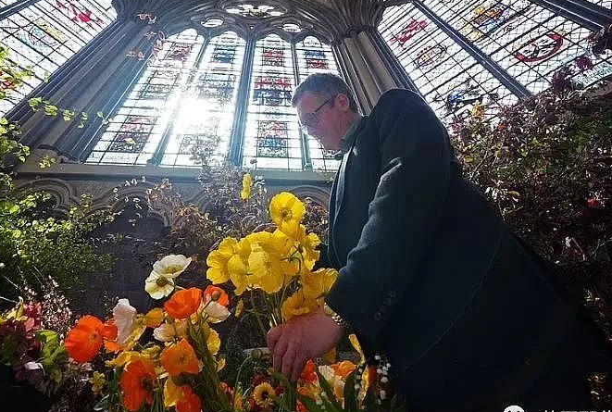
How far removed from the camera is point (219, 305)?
84 centimetres

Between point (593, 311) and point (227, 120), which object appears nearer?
point (593, 311)

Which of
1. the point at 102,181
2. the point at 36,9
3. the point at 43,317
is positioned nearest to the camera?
the point at 43,317

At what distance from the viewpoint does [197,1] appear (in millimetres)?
11515

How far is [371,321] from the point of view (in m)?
0.77

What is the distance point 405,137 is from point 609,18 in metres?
6.50

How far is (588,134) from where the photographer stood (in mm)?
2675

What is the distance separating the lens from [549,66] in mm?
5721

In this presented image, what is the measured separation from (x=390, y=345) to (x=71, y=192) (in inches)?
206

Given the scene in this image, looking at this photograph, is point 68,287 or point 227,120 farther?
point 227,120

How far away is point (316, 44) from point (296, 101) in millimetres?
10870

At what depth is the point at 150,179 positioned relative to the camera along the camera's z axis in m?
5.35

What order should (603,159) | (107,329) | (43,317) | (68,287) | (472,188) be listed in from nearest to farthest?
(107,329), (472,188), (43,317), (603,159), (68,287)

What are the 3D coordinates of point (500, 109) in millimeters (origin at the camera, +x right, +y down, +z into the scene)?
(1488, -746, 3067)

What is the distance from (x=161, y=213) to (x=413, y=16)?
8.38 m

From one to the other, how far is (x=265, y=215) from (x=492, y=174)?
6.24ft

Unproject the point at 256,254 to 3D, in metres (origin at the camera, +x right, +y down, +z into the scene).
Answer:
(-0.10, 0.09, 0.77)

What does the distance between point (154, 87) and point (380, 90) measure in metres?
4.66

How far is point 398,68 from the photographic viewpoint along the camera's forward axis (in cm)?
822

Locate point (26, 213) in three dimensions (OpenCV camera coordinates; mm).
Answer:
(-3223, 83, 4338)

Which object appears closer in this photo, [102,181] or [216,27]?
[102,181]

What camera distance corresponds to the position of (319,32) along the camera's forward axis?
11.4 m

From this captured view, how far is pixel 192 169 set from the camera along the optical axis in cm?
541
